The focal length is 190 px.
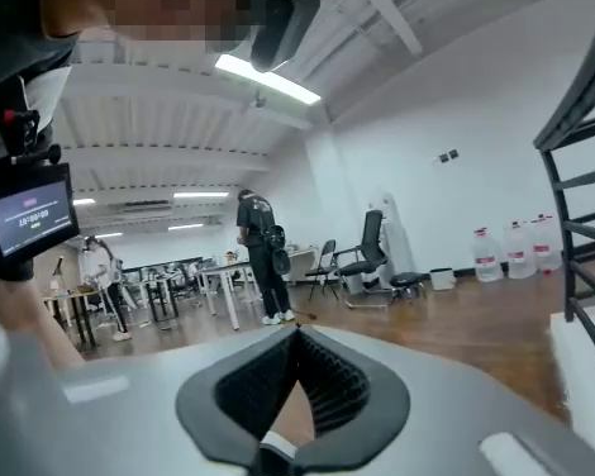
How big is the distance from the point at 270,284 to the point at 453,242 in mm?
2167

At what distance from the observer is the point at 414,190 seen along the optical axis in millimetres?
2125

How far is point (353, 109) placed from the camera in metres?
2.458

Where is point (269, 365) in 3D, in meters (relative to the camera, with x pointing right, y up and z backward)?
(-0.013, -0.060, -0.081)

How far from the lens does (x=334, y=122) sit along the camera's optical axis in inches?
107.60

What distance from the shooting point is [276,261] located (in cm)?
197.0

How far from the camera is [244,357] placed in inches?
2.83

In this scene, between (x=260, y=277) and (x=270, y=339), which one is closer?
(x=270, y=339)

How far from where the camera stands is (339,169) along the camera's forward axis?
2.757 meters

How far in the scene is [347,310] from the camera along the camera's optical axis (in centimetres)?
190.1

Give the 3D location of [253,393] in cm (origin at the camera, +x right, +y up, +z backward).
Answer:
(-1.9, -6.9, -7.1)

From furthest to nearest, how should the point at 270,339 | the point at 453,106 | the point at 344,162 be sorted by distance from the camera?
the point at 344,162 > the point at 453,106 > the point at 270,339

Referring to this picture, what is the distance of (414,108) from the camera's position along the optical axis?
185.8 cm

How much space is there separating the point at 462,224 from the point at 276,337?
8.353 feet

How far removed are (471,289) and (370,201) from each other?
65.82 inches

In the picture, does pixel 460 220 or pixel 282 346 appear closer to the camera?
pixel 282 346

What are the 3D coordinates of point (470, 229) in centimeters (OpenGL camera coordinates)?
(194.6, 7.9, -171.9)

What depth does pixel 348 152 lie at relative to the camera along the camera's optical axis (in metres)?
2.689

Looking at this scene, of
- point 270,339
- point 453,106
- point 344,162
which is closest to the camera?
point 270,339

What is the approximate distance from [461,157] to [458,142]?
0.175 metres

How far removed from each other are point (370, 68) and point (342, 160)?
1.432m

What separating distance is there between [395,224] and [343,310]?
1292 mm

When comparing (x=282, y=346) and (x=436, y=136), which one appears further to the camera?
(x=436, y=136)
